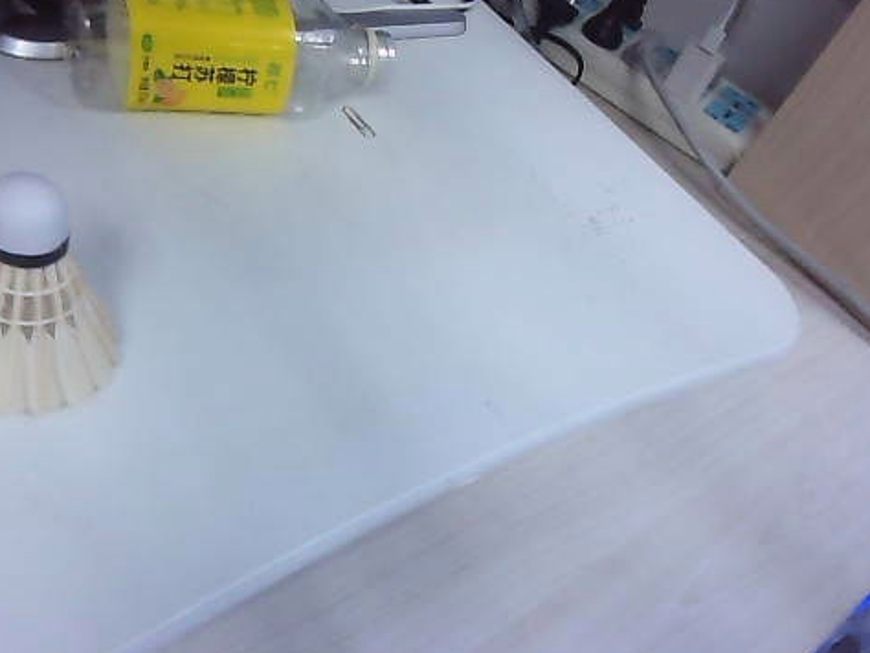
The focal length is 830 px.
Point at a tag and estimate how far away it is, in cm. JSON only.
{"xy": [213, 43], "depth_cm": 40.8}
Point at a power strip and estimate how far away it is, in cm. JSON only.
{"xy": [727, 116], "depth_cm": 70.4}
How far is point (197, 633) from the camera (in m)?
0.33
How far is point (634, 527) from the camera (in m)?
0.44
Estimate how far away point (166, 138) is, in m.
0.43
